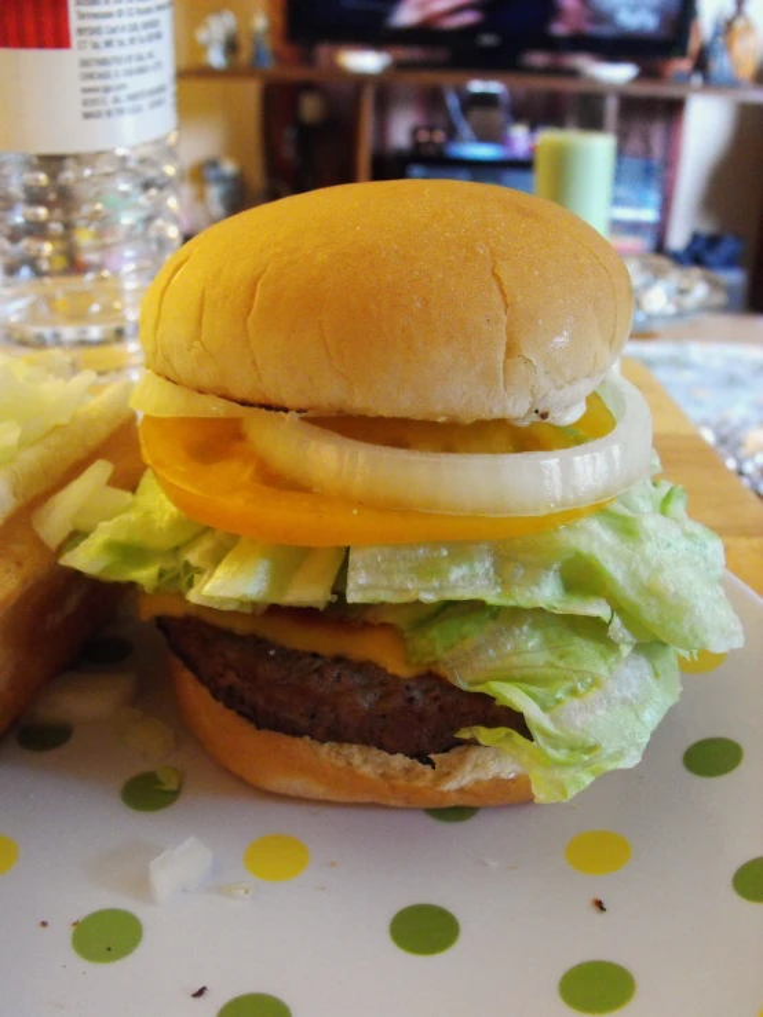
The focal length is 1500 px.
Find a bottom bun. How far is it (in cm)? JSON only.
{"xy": [345, 763], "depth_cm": 31.8}
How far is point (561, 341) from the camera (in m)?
0.302
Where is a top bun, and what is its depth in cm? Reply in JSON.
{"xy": [393, 304], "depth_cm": 29.4}
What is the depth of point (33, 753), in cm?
34.0
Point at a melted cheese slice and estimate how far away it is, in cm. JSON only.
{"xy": [299, 632], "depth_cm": 31.8}
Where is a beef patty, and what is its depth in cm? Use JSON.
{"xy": [331, 694], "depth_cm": 31.2}
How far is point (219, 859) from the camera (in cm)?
31.1
